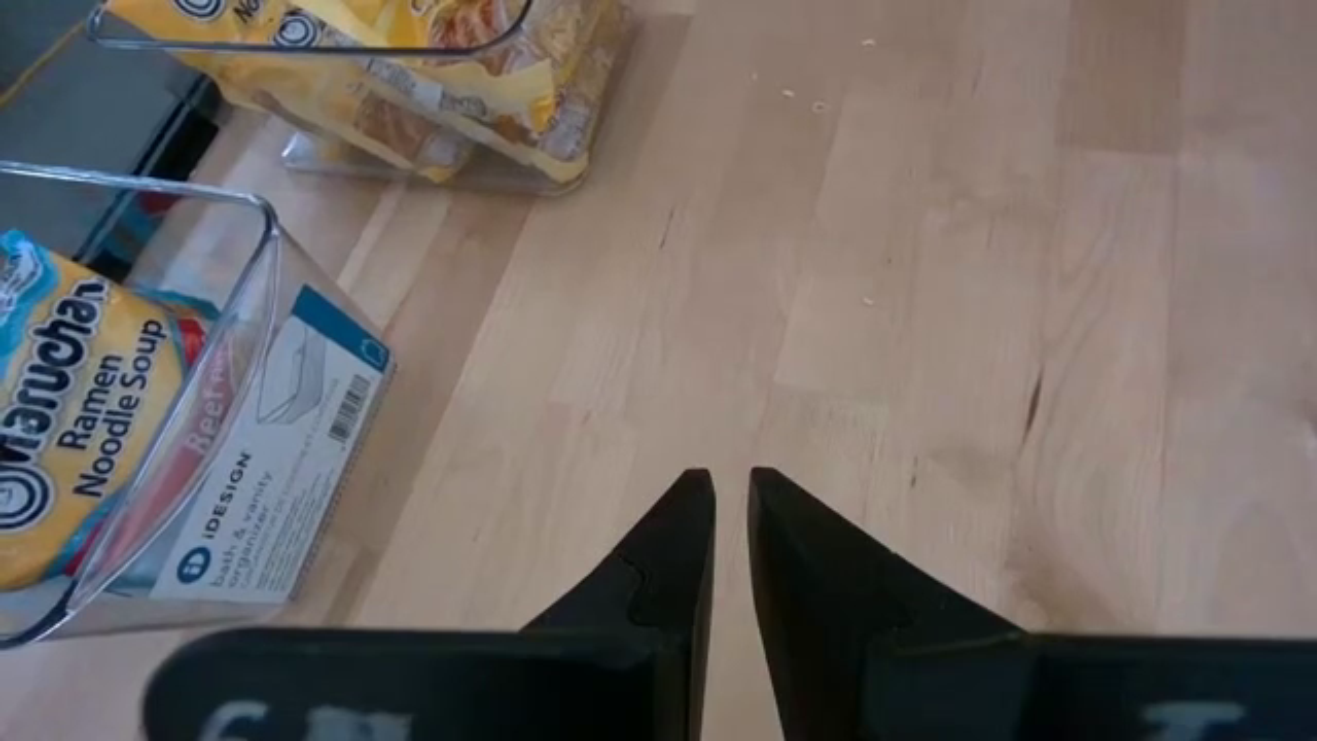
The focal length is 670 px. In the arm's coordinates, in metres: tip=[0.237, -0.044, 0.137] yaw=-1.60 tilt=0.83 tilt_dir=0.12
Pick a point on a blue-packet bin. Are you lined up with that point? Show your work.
Blue-packet bin: pixel (124, 435)
Spot straight below the gripper: (758, 613)
Gap right in the picture ≈ -0.223 m
Gap up in the picture ≈ 0.058 m
Picture right, in the arm's axes = (cos(yaw), sin(yaw)) = (cos(-1.60), sin(-1.60)) = (-0.029, -1.000)
Picture up, in the arm's axes = (-sin(yaw), cos(yaw)) = (1.000, -0.029)
Move = gap right × picture right + gap up × picture up = -0.223 × (-0.029, -1.000) + 0.058 × (1.000, -0.029) = (0.064, 0.221) m
New position = tip + move = (0.237, -0.044) + (0.064, 0.221) = (0.301, 0.177) m
Distance to move = √(0.064² + 0.221²) = 0.230 m
Lined up (within 0.02 m)? 0.230 ≥ 0.02, so no
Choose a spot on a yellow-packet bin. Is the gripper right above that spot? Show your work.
Yellow-packet bin: pixel (389, 71)
Spot straight below the gripper: (758, 613)
Gap right in the picture ≈ -0.137 m
Gap up in the picture ≈ 0.208 m
Picture right, in the arm's axes = (cos(yaw), sin(yaw)) = (cos(-1.60), sin(-1.60)) = (-0.029, -1.000)
Picture up, in the arm's axes = (-sin(yaw), cos(yaw)) = (1.000, -0.029)
Move = gap right × picture right + gap up × picture up = -0.137 × (-0.029, -1.000) + 0.208 × (1.000, -0.029) = (0.212, 0.131) m
New position = tip + move = (0.237, -0.044) + (0.212, 0.131) = (0.449, 0.087) m
Distance to move = √(0.212² + 0.131²) = 0.249 m
Lined up (within 0.02 m)? 0.249 ≥ 0.02, so no
